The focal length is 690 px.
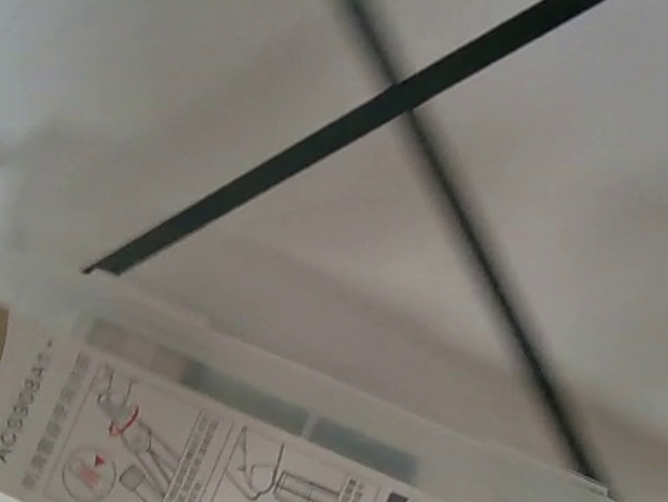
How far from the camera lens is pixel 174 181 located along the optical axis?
0.364 ft

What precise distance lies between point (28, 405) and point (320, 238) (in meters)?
0.052

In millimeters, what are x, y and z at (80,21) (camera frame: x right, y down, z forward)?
(-39, -35, 109)

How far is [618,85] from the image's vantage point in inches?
3.64

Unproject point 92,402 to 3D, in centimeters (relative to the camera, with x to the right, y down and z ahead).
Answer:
(-3.7, 2.3, 10.3)

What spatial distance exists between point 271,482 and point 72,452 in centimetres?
3.1

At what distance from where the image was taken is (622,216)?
96 millimetres

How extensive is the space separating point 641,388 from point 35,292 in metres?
0.094

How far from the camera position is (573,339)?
0.330ft

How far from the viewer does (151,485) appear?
10.1cm

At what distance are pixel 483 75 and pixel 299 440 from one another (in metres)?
0.058

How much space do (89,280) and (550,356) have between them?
0.076 m

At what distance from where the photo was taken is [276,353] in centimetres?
11.3

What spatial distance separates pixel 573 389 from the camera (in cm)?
10.2

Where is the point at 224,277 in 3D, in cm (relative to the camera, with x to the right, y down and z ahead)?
(-1.8, 0.4, 11.2)

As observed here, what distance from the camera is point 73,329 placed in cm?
10.5

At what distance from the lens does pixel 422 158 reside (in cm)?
10.1

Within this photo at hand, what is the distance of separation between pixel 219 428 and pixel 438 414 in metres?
0.035
